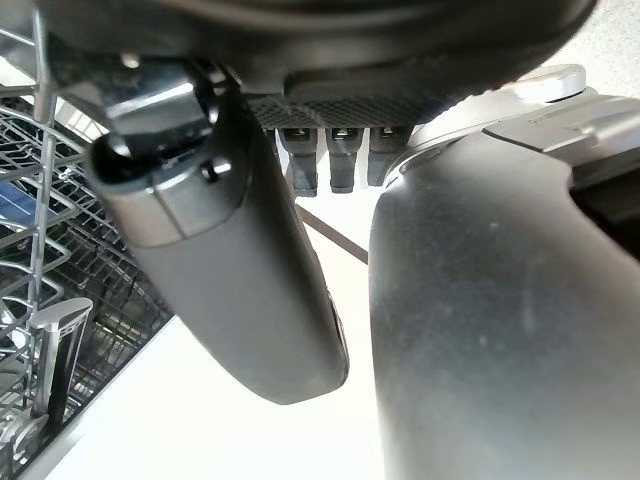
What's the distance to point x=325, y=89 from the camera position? Roughly 6.0 cm
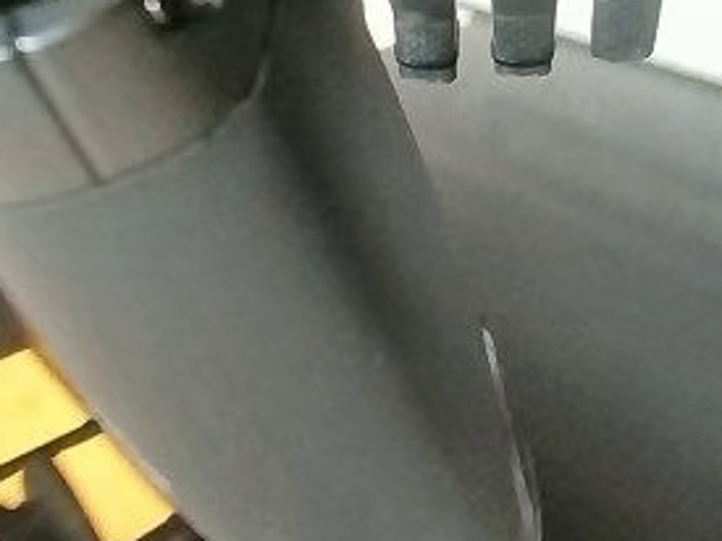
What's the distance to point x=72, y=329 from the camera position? Roughly 7.2 cm
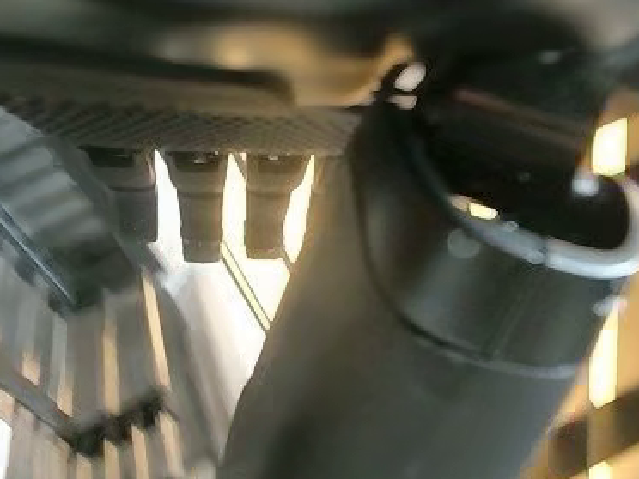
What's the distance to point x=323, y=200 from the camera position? Roughly 6.4 cm
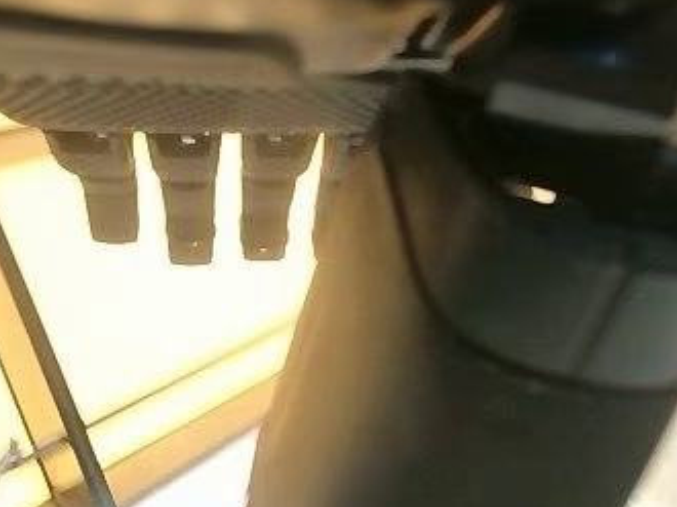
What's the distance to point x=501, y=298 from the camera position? Roughly 5.5 cm
